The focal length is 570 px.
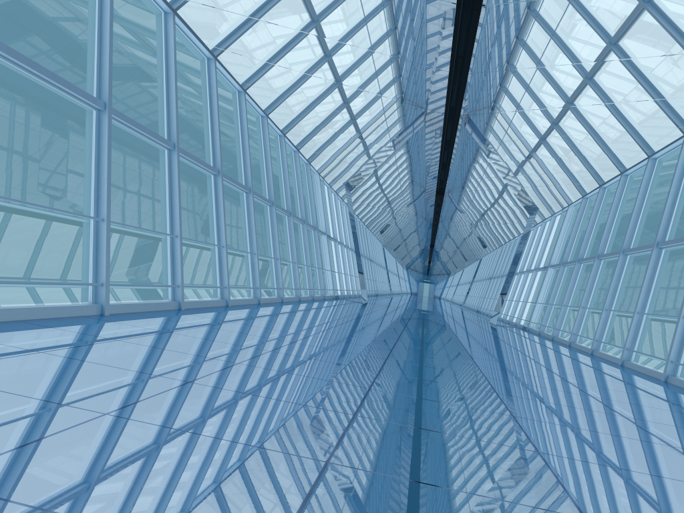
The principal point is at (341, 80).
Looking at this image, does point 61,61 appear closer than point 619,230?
No

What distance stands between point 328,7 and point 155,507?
5.83 meters

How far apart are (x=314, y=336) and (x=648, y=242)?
25317 mm

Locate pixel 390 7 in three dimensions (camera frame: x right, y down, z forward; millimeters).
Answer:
(555, -832, 6485)

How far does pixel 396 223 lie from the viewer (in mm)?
30405

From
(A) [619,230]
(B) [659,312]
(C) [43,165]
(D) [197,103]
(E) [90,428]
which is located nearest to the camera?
(E) [90,428]

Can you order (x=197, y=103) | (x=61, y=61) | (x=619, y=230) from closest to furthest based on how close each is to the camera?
(x=619, y=230), (x=197, y=103), (x=61, y=61)

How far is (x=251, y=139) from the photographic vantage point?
32.7m

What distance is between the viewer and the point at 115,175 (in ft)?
117

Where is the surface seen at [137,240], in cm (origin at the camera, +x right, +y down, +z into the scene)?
(-1143, 895, 3167)

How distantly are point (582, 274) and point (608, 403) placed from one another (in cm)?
2589

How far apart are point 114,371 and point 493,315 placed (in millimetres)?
20979

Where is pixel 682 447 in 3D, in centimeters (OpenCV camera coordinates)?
(228, 246, 379)

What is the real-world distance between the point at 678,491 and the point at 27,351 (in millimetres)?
3707

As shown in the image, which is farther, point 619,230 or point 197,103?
point 197,103

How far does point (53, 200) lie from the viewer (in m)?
37.5

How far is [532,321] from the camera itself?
19.6 meters

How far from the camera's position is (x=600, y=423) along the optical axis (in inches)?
164

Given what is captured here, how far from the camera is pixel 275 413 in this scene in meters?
2.98

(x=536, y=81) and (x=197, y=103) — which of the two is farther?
(x=197, y=103)

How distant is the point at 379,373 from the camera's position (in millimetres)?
4884

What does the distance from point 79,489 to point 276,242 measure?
12.4m

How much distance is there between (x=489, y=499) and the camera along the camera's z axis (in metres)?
2.20
